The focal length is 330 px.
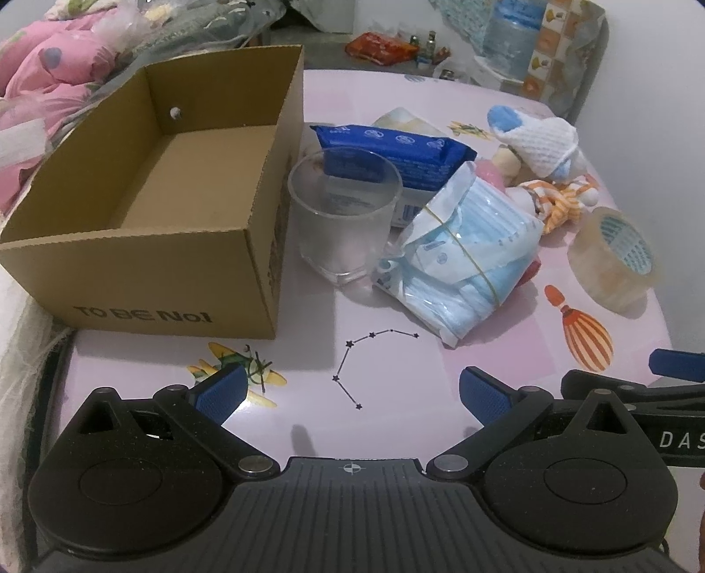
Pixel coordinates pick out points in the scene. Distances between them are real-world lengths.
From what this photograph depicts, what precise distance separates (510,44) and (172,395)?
130.4cm

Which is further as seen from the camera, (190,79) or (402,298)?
(190,79)

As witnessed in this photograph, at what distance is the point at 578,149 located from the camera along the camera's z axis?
0.881ft

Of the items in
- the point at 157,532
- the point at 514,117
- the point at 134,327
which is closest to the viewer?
the point at 157,532

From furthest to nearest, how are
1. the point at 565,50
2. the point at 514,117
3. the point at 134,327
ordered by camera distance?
the point at 565,50, the point at 514,117, the point at 134,327

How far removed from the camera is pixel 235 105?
34.5cm

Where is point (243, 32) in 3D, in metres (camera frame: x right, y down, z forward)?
(-0.325, -0.727, 0.681)

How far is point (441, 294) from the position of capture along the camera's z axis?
0.710 ft

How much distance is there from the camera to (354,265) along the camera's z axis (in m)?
0.23

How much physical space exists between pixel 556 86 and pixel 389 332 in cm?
106.4

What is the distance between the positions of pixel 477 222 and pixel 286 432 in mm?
181

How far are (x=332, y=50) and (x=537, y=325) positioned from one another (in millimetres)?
2424

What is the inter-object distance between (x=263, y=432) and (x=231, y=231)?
12.6 centimetres

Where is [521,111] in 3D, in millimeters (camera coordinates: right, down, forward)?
(296, -323, 480)

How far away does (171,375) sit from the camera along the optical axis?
0.650 feet

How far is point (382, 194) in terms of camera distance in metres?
0.23

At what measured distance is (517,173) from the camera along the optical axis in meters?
0.30

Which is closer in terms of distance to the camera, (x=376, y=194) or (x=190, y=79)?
(x=376, y=194)

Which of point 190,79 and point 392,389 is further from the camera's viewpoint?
point 190,79

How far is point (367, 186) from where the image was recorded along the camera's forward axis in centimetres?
23.8

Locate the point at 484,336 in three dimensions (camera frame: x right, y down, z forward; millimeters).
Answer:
(94, 35, 233)

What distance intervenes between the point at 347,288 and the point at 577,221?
0.26 meters

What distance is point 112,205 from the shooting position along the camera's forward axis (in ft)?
0.90
